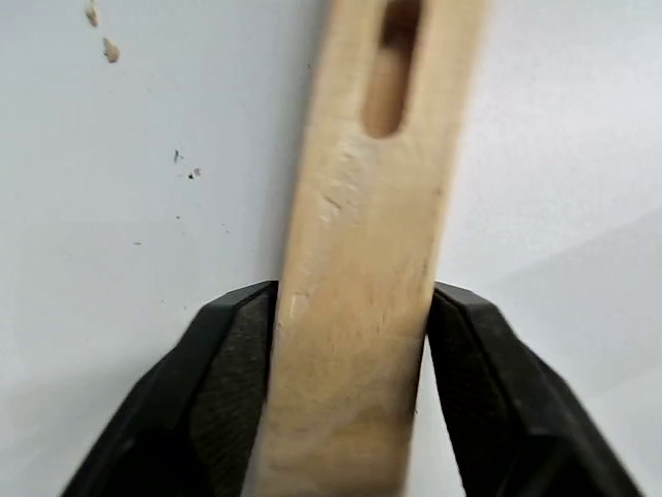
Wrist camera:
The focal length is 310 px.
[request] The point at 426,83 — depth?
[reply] 74 mm.
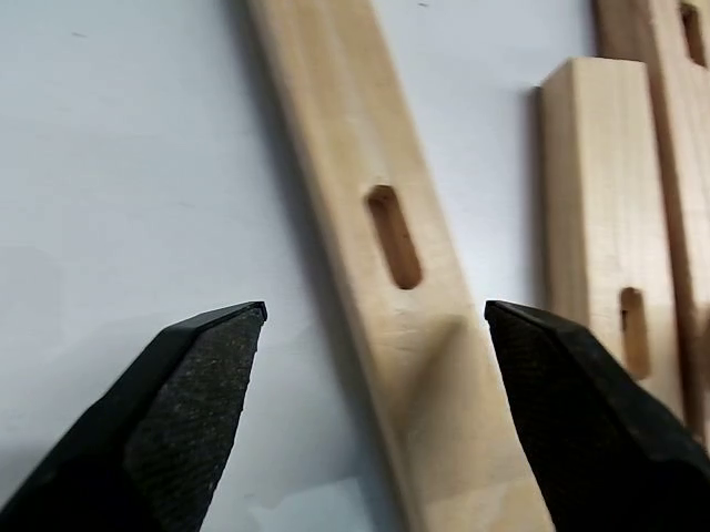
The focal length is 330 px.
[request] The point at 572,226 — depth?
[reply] 131 mm.
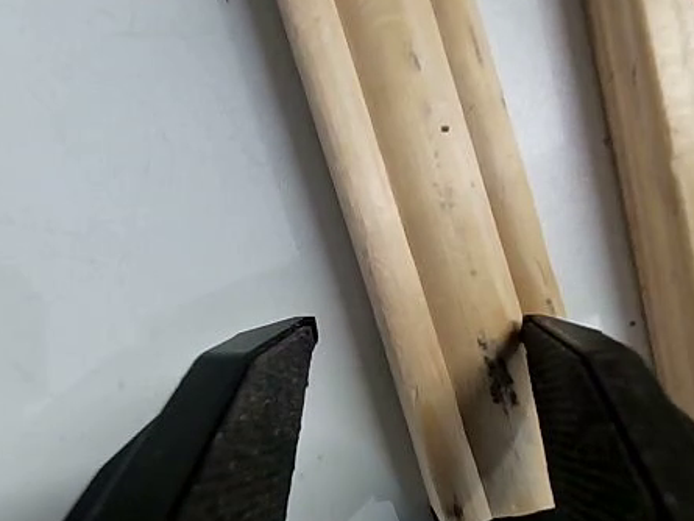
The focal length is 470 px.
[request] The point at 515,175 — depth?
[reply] 103 mm.
